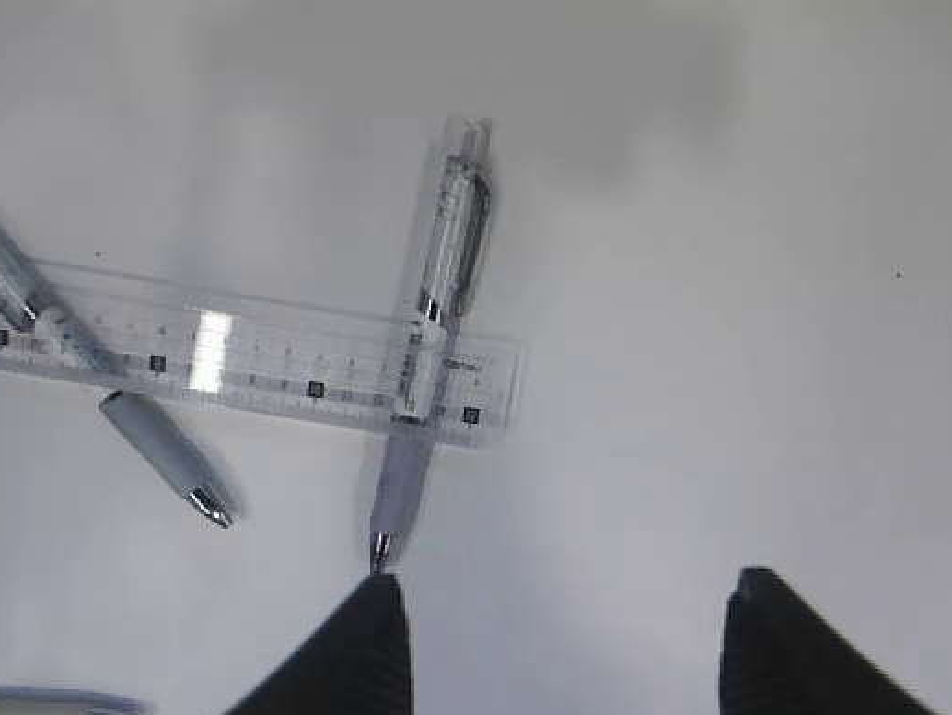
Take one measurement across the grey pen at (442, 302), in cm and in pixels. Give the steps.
Physical size ≈ 14.6 cm
Endpoints: (392, 557), (479, 119)
Apparent size = sqrt((479 - 392)^2 + (557 - 119)^2) = 447 px
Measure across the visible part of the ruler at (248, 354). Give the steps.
Physical size ≈ 3.6 cm
Endpoints: (239, 410), (258, 299)
Apparent size = sqrt((258 - 239)^2 + (410 - 299)^2) = 113 px
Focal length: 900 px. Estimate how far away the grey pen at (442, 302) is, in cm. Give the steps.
Distance = focal length * physical size / apparent size = 900 * 14.6 / 447 = 29.4 cm
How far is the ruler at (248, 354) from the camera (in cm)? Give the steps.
Distance = focal length * physical size / apparent size = 900 * 3.6 / 113 = 28.7 cm
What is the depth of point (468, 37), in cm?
28.8
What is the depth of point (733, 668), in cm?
11.1
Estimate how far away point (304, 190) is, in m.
0.294
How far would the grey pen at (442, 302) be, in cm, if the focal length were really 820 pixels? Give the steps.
Distance = focal length * physical size / apparent size = 820 * 14.6 / 447 = 26.8 cm
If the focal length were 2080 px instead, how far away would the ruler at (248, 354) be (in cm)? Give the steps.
Distance = focal length * physical size / apparent size = 2080 * 3.6 / 113 = 66.3 cm
